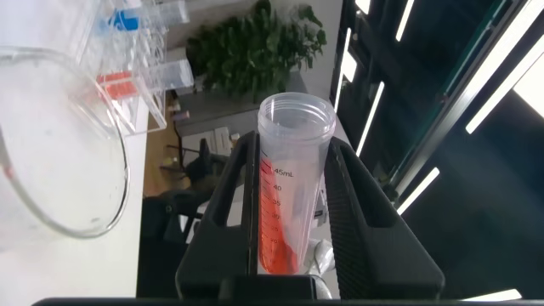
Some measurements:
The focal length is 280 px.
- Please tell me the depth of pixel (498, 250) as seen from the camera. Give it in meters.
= 2.829
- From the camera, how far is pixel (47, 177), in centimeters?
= 23.7
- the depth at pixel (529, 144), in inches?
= 95.7
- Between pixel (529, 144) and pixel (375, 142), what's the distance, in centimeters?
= 187.8
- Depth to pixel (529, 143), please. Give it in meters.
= 2.425
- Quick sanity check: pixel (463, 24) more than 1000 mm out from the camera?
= Yes
